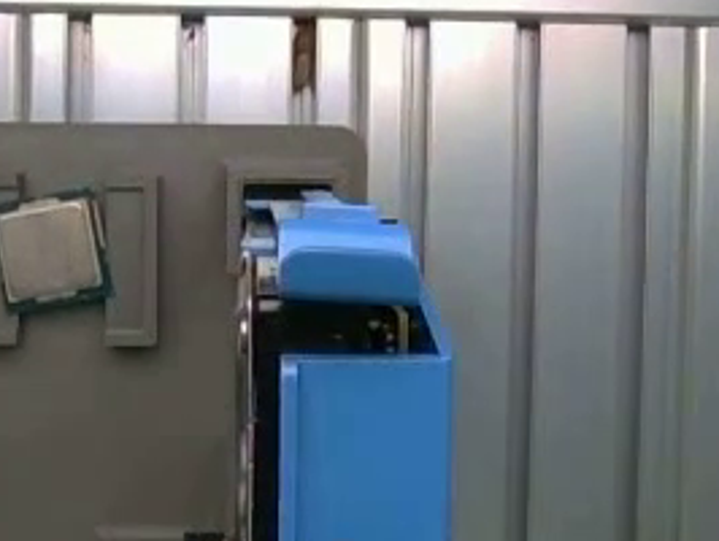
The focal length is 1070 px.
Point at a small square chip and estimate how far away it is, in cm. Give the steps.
Pixel: (47, 236)
Edge pixels: (42, 198), (57, 303)
Apparent size = sqrt((57 - 42)**2 + (303 - 198)**2) = 106 px
Physical size ~ 3.6 cm
Distance = focal length * physical size / apparent size = 1070 * 3.6 / 106 = 36.3 cm
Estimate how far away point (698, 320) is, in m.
0.388
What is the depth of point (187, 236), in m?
0.373
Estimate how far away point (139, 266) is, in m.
0.366
